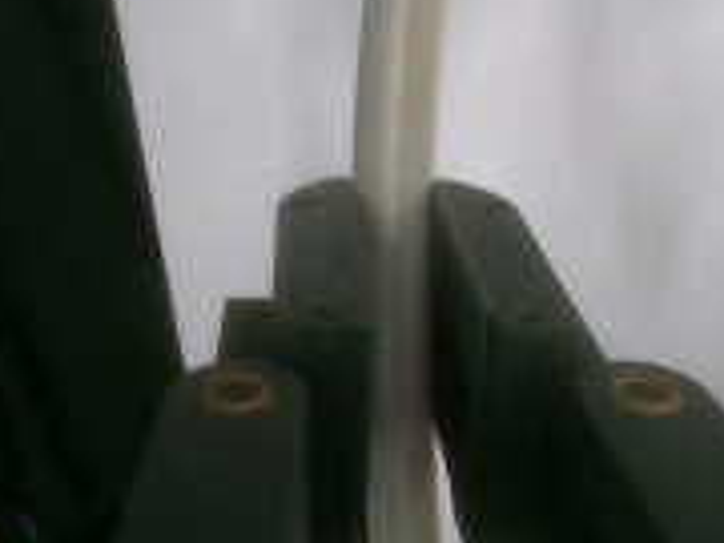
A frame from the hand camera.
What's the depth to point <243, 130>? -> approximately 0.177m
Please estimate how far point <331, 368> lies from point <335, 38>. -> approximately 0.117m
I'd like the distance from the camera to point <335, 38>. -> approximately 0.176m
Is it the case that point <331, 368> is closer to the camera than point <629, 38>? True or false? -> true
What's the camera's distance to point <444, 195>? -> approximately 0.096m
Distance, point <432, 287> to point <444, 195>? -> approximately 0.011m
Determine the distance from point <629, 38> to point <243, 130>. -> approximately 0.078m
